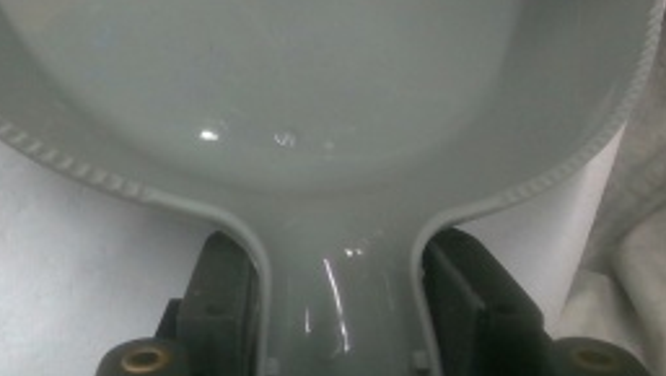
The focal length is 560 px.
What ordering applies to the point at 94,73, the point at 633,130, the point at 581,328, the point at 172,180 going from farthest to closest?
the point at 633,130 > the point at 581,328 > the point at 94,73 > the point at 172,180

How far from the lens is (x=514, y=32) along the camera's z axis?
0.153 m

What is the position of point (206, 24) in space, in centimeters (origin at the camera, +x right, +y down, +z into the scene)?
(-3.0, -3.8, 13.1)

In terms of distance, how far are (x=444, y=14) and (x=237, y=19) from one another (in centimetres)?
5.5

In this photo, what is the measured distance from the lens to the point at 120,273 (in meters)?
0.113

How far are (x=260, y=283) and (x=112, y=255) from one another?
0.147 feet

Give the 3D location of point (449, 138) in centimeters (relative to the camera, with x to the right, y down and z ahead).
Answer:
(2.5, -1.1, 12.9)

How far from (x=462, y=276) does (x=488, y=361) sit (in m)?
0.013

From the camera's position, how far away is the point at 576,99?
125 millimetres

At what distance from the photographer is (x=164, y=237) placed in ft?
0.370

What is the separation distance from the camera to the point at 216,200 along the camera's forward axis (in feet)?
0.311

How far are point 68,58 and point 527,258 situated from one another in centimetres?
11.2

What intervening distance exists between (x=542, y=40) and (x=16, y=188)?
0.418ft

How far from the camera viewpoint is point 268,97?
125 millimetres

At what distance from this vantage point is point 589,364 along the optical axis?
6.9cm

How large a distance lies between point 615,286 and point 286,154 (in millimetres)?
220

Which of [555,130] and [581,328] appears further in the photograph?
[581,328]

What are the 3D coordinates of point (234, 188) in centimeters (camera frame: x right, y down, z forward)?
(-1.9, 0.0, 10.7)

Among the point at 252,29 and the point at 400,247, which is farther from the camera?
the point at 252,29

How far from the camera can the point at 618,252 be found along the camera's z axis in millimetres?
280

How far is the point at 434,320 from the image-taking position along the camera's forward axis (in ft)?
0.285

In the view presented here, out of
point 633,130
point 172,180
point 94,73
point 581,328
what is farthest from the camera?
point 633,130

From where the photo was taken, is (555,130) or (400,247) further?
(555,130)
